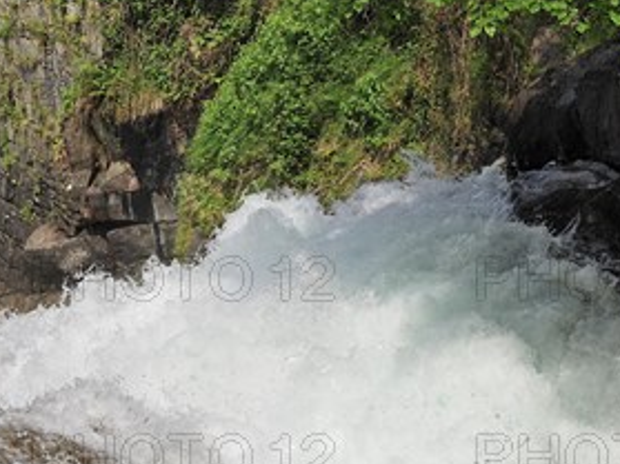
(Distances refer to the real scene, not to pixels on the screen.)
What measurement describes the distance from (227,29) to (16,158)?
12.3ft

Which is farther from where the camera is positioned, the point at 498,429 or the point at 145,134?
the point at 145,134

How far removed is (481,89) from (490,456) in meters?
6.01

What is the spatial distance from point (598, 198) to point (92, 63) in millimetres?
9749

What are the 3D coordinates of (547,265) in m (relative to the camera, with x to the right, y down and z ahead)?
(2.00, 0.28, 12.13)

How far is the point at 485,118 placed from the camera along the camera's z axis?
614 inches

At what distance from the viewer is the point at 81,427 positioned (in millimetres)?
10561

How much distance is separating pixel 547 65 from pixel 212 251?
4128mm

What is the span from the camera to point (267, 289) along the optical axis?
541 inches

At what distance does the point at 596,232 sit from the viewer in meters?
12.1

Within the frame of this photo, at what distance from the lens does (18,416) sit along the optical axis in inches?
419

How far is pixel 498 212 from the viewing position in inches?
513

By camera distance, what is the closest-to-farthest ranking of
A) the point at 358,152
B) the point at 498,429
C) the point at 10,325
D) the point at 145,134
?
the point at 498,429, the point at 10,325, the point at 358,152, the point at 145,134

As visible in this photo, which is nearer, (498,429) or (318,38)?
(498,429)

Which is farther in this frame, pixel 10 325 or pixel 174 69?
pixel 174 69

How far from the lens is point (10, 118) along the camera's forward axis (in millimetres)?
21005

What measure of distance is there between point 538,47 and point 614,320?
4435 millimetres

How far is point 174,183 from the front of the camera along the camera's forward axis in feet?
64.8

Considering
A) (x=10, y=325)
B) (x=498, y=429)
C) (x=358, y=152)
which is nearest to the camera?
(x=498, y=429)

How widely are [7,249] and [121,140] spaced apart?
2744 millimetres

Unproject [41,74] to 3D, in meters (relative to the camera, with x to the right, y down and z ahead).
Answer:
(-3.89, -2.28, 20.40)

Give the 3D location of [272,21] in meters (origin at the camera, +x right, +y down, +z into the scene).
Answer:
(-0.50, -2.80, 18.83)

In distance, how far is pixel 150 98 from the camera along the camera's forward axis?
65.5ft
